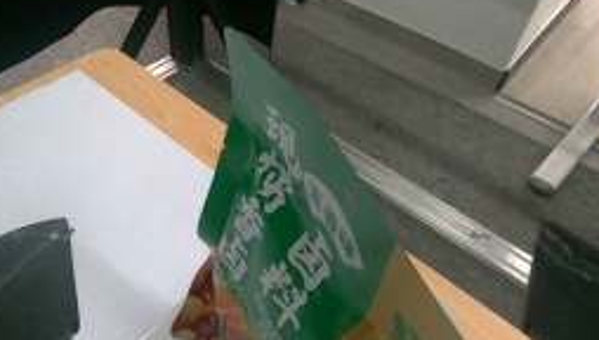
Looking at this photo, what's the depth of the pouch near (312,284)? The pouch near (312,284) sits 0.6 ft from the camera.
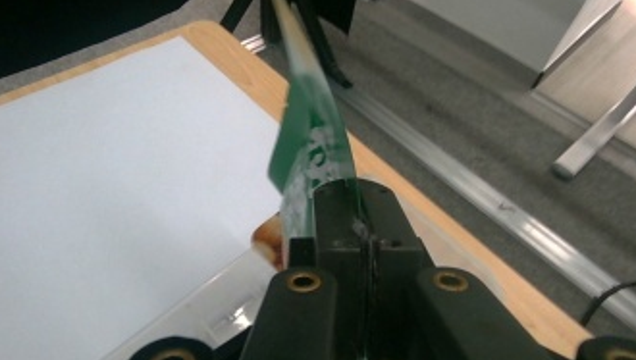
Looking at this photo, what's the depth of the point at (54,266)? The point at (54,266) sits 1.1 ft from the camera.
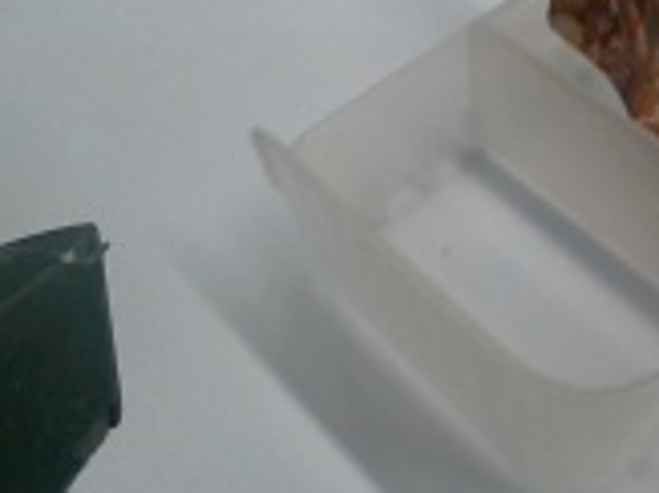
Looking at this photo, what's the depth of the tub near (563,264)? The tub near (563,264) sits 1.0 ft from the camera.
